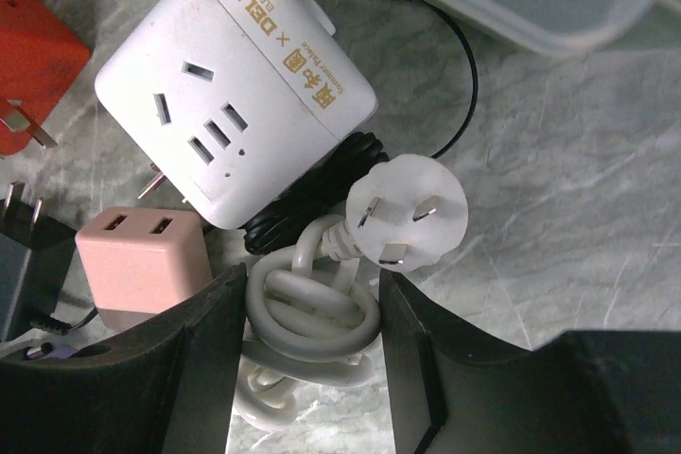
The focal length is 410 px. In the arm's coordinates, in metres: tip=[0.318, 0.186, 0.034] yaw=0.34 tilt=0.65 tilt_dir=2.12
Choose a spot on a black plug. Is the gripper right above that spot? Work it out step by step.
Black plug: pixel (10, 254)
Spot straight below the gripper: (316, 276)
Offset right in the image ≈ -0.121 m
Offset up in the image ≈ 0.006 m
Image right, in the arm's axes = (cos(yaw), sin(yaw)) = (cos(0.34), sin(0.34)) = (0.943, 0.333)
Image up, in the arm's axes = (-sin(yaw), cos(yaw)) = (-0.333, 0.943)
Move = offset right × image right + offset up × image up = -0.121 × (0.943, 0.333) + 0.006 × (-0.333, 0.943) = (-0.116, -0.035) m
New position = tip + move = (0.318, 0.186) + (-0.116, -0.035) = (0.202, 0.151) m
Length of the move = √((-0.116)² + (-0.035)²) = 0.121 m
Lined up (within 0.02 m)? 0.121 ≥ 0.02, so no
